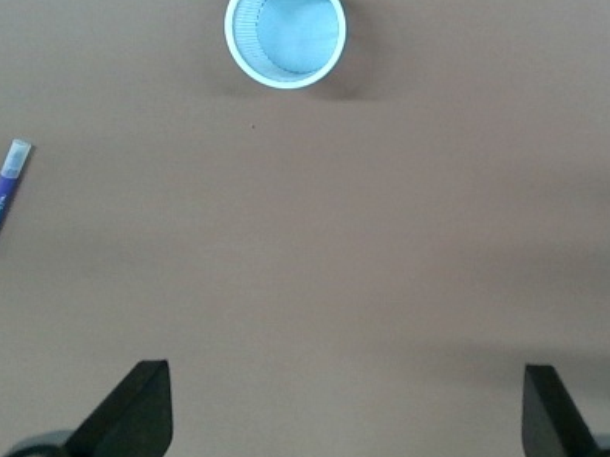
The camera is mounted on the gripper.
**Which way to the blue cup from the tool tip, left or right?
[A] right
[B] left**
[B] left

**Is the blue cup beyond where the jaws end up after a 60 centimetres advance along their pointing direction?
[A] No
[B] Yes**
[A] No

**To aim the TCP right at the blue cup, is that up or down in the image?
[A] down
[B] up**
[B] up

